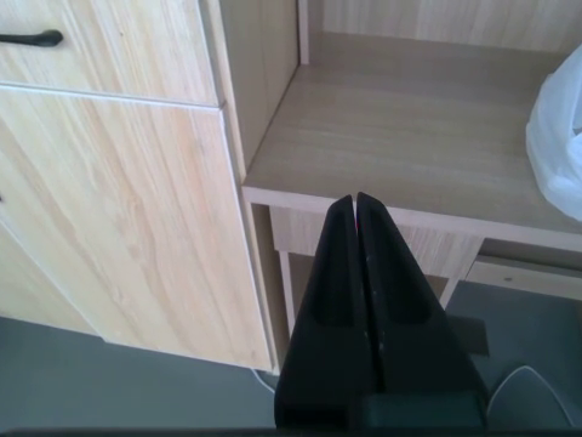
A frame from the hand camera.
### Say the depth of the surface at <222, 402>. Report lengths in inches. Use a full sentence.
The distance between the lens and the surface at <222, 402> is 36.4 in.

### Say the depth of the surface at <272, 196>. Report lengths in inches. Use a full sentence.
The distance between the lens and the surface at <272, 196> is 20.1 in.

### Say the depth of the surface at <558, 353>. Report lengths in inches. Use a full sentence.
The distance between the lens and the surface at <558, 353> is 39.5 in.

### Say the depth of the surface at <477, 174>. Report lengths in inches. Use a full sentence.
The distance between the lens and the surface at <477, 174> is 20.1 in.

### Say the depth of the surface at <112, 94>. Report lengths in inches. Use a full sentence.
The distance between the lens and the surface at <112, 94> is 17.9 in.

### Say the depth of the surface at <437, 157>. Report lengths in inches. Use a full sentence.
The distance between the lens and the surface at <437, 157> is 20.9 in.

